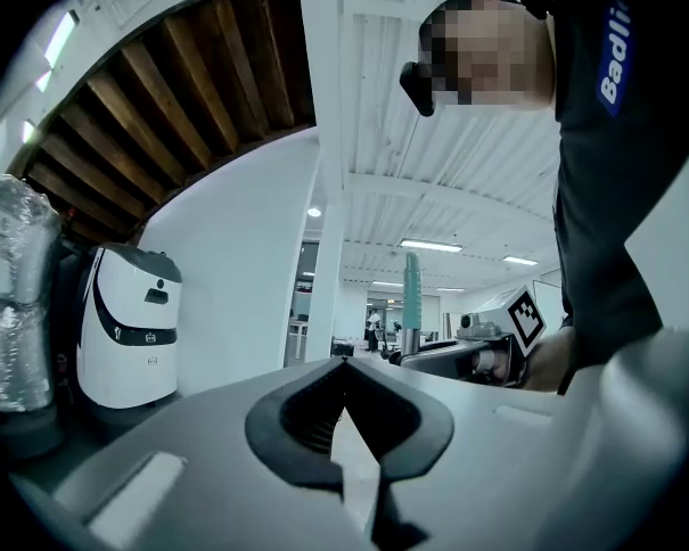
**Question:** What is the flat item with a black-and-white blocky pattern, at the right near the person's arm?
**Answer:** A square fiducial marker

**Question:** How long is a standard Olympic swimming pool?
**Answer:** A standard Olympic swimming pool is 50 metres long.

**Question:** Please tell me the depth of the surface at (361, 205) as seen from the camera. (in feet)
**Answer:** 8.4ft

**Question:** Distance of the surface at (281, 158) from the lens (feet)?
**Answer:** 4.2ft

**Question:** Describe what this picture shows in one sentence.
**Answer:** A wide-angle view from a gripper with dark jaws shows a bright white indoor space, with a person in dark clothing at the right and a rounded white machine at the left.

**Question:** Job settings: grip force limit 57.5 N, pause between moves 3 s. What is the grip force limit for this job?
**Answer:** 57.5 N

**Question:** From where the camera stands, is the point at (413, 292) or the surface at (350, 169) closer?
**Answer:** the point at (413, 292)

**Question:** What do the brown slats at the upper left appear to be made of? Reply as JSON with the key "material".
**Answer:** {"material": "wood"}

